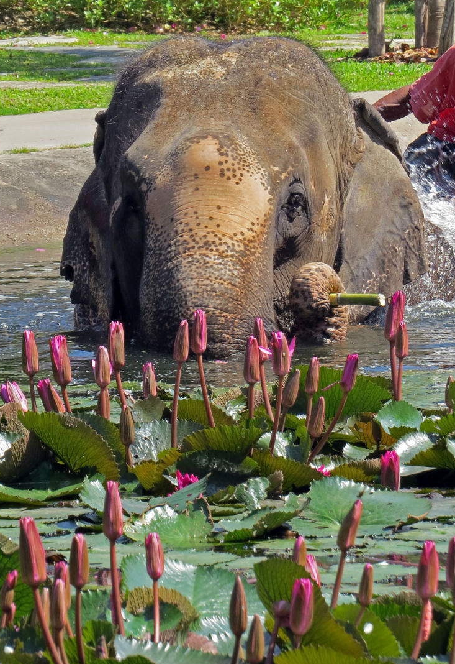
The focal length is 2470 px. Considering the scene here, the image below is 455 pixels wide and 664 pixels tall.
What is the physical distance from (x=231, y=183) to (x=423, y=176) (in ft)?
25.3

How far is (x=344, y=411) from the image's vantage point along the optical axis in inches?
272

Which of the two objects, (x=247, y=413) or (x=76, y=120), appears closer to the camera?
(x=247, y=413)

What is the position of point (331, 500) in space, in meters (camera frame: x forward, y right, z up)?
(5.27, 0.22, -0.36)

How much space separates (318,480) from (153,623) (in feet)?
5.22

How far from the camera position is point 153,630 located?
377cm

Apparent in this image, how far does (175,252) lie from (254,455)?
5.54m

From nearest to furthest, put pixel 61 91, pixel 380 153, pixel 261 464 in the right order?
1. pixel 261 464
2. pixel 380 153
3. pixel 61 91

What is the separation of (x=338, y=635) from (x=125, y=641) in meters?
0.29

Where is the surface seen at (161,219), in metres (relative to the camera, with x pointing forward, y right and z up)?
(11.59, -0.31, 0.53)

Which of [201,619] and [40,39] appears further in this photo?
[40,39]

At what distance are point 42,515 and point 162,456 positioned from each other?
407mm

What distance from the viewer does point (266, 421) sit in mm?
6351

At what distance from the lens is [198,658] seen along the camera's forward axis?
11.4 ft

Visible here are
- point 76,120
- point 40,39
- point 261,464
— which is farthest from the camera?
point 40,39

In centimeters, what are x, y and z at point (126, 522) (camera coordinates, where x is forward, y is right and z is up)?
(502, -20, -39)

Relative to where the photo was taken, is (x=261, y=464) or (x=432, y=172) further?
(x=432, y=172)

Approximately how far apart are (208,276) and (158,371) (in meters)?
0.61

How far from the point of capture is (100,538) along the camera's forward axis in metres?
5.11

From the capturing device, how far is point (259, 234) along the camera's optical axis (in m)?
11.6

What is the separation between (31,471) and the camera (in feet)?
19.9

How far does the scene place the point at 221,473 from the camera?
5.78 metres

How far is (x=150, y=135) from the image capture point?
12408 millimetres
